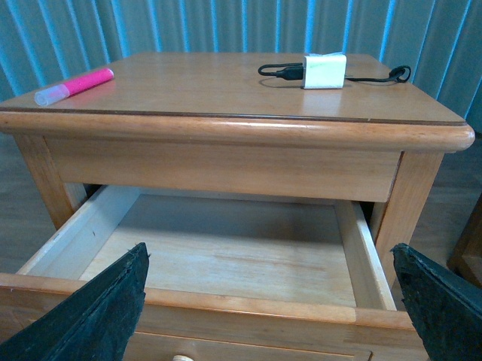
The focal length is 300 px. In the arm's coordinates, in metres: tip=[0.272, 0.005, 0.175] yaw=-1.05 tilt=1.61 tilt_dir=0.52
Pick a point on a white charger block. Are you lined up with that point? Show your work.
White charger block: pixel (324, 70)
Going straight down, the gripper lands at: (264, 307)
Offset right in the image ≈ 0.090 m
Offset up in the image ≈ 0.299 m
Image right, in the arm's axes = (cos(yaw), sin(yaw)) = (cos(-1.05), sin(-1.05)) = (0.498, -0.867)
Image up, in the arm's axes = (-sin(yaw), cos(yaw)) = (0.867, 0.498)
Move = offset right · image right + offset up · image up = 0.090 · (0.498, -0.867) + 0.299 · (0.867, 0.498) = (0.304, 0.071) m
Target = tip + move = (0.272, 0.005) + (0.304, 0.071) = (0.576, 0.076) m
Length of the move = √(0.304² + 0.071²) = 0.312 m
Lined up (within 0.02 m)? 0.312 ≥ 0.02, so no
